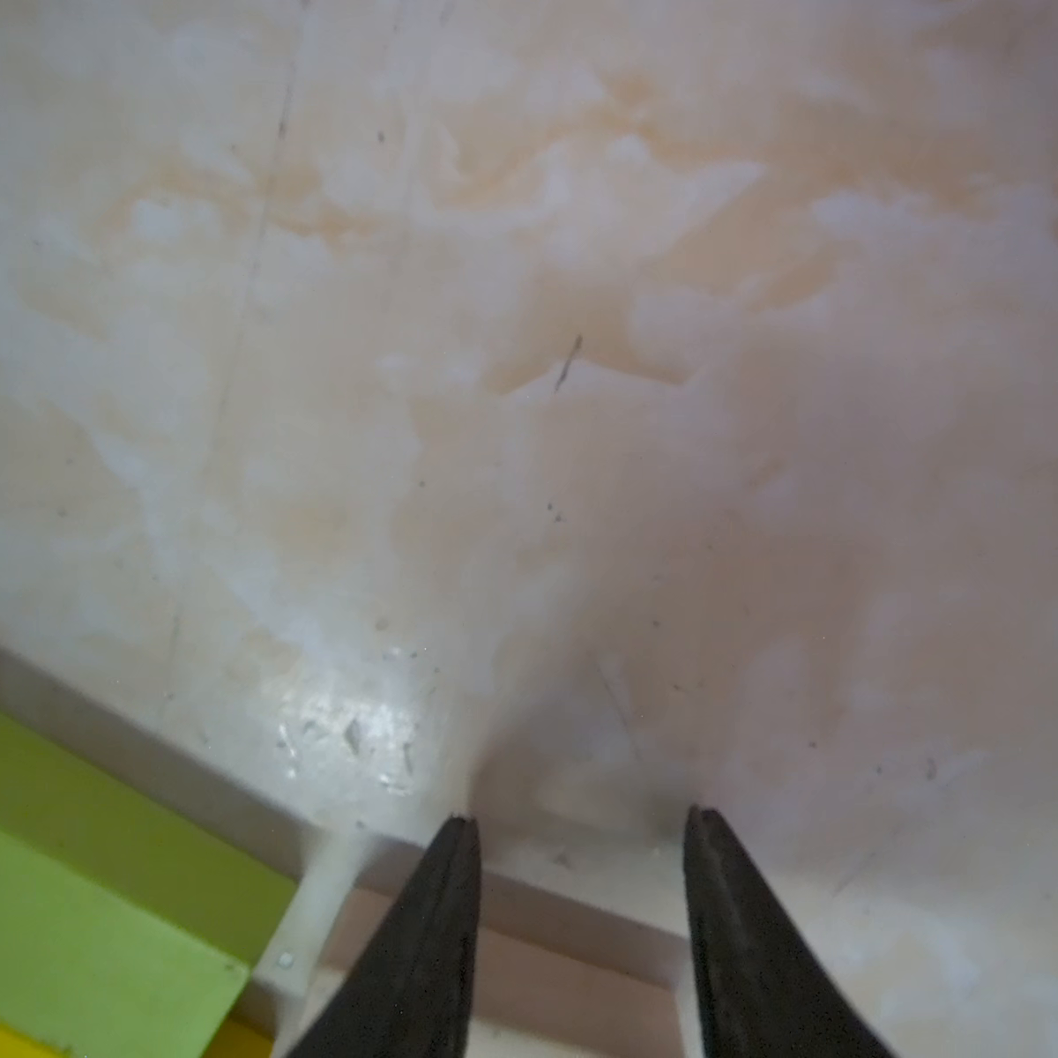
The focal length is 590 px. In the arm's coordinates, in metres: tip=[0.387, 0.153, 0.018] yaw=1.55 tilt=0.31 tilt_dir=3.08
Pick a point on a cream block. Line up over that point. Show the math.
Cream block: at (580, 963)
Spot straight below the gripper: (583, 825)
Offset right in the image ≈ 0.000 m
Offset up in the image ≈ -0.025 m
Image right, in the arm's axes = (cos(yaw), sin(yaw)) = (cos(1.55), sin(1.55)) = (0.021, 1.000)
Image up, in the arm's axes = (-sin(yaw), cos(yaw)) = (-1.000, 0.021)
Move = offset right × image right + offset up × image up = 0.000 × (0.021, 1.000) + (-0.025) × (-1.000, 0.021) = (0.025, -0.001) m
Target = tip + move = (0.387, 0.153) + (0.025, -0.001) = (0.412, 0.152) m
Distance to move = √(0.025² + (-0.001)²) = 0.025 m
Lined up before moving (within 0.02 m)? 0.025 ≥ 0.02, so no
